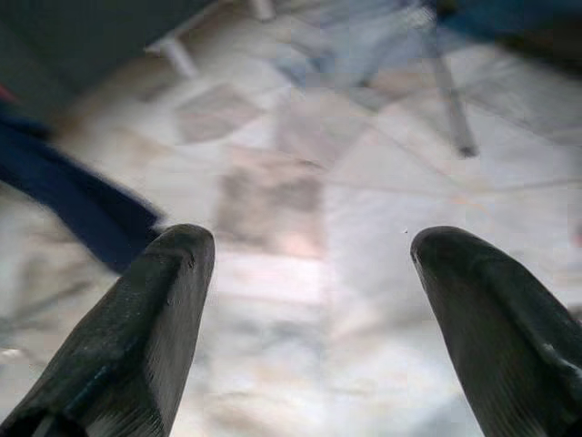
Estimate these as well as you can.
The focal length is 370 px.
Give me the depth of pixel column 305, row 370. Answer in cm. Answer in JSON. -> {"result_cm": 80}
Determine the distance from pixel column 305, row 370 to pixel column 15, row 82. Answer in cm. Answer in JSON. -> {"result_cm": 101}
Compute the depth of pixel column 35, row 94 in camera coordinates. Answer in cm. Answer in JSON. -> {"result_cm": 99}
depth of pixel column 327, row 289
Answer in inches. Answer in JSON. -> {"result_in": 34}
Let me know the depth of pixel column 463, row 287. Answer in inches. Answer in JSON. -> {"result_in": 3}
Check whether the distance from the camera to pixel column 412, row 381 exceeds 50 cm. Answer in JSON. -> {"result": true}
